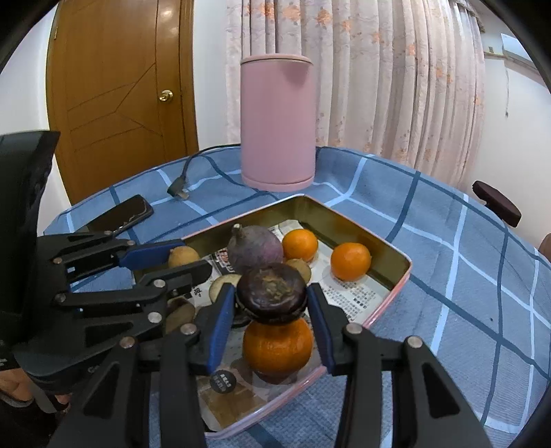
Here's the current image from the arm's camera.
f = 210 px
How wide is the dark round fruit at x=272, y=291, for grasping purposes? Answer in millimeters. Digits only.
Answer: 38
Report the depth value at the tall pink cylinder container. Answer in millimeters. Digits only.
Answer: 255
